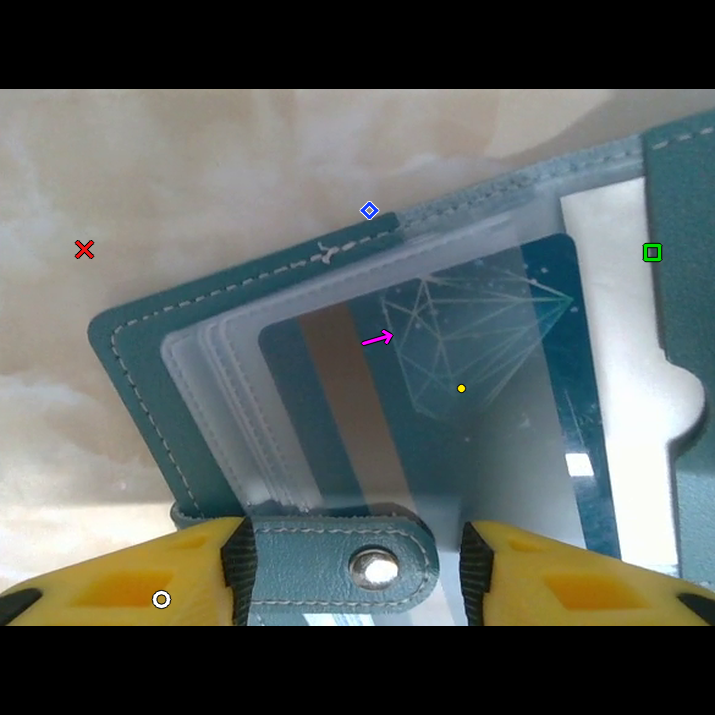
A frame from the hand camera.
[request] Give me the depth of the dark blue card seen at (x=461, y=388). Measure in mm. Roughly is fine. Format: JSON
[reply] {"estimate_mm": 85}
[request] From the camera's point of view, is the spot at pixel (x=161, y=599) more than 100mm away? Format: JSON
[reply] {"estimate": false}
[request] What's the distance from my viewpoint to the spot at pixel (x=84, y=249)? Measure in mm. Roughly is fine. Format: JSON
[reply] {"estimate_mm": 84}
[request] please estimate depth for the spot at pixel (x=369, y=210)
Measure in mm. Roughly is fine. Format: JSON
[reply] {"estimate_mm": 86}
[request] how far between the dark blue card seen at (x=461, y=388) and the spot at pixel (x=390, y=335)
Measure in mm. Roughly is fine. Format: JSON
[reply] {"estimate_mm": 16}
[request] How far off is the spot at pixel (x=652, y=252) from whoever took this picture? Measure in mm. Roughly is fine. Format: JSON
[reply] {"estimate_mm": 83}
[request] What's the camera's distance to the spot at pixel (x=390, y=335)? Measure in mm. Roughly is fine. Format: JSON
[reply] {"estimate_mm": 82}
